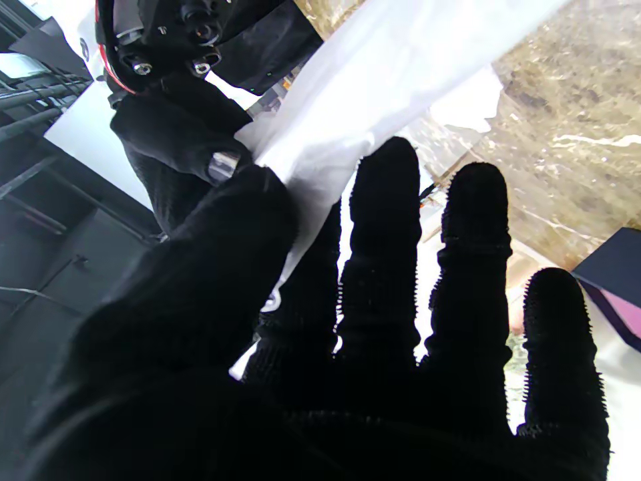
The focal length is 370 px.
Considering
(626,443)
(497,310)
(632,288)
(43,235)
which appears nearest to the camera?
(497,310)

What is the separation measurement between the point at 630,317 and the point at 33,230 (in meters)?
3.551

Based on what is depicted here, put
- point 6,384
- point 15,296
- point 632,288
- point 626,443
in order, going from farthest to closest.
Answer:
point 15,296, point 6,384, point 626,443, point 632,288

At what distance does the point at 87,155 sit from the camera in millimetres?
3040

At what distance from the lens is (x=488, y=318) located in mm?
108

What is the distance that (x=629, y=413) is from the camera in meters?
0.522

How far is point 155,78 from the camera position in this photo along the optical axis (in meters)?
0.228

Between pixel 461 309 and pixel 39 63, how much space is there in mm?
4272

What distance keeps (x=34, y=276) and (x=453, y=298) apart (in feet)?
10.878

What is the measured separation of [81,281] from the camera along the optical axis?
2719mm

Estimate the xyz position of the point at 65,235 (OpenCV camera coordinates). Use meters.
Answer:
(-1.982, -0.037, 3.009)

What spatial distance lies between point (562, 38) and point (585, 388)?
10.11 inches

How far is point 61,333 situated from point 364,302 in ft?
9.188

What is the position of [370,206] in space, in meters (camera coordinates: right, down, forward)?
(0.016, -0.011, 0.115)

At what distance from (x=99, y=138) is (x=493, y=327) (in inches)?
137.28

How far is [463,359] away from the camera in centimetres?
10.5

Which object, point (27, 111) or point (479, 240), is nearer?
point (479, 240)

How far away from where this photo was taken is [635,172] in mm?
282

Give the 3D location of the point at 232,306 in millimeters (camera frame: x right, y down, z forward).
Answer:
(-16, 12, 68)

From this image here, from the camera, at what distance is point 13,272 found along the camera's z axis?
8.678 ft

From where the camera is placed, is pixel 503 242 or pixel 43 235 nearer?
pixel 503 242

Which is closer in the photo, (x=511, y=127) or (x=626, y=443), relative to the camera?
(x=511, y=127)

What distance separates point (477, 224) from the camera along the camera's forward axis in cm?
11.3
